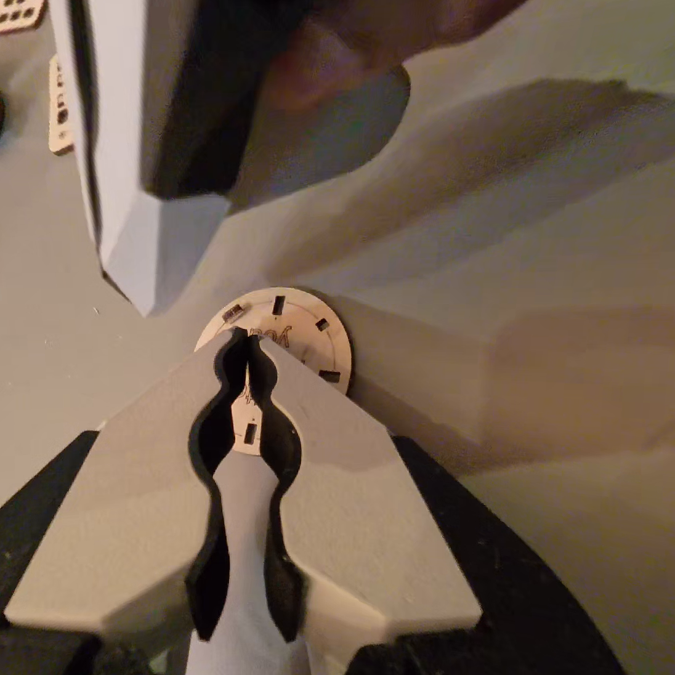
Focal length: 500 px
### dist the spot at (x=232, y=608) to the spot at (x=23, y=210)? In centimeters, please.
It's about 18.6 centimeters.

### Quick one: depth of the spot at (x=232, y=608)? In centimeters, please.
I'd say 13.1 centimeters.

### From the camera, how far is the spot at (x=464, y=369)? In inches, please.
About 5.5 inches from the camera.

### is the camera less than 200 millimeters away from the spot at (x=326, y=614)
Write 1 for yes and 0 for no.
1

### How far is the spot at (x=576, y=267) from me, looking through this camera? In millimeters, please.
The spot at (x=576, y=267) sits about 143 millimeters away.

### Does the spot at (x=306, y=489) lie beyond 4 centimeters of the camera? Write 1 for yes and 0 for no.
1

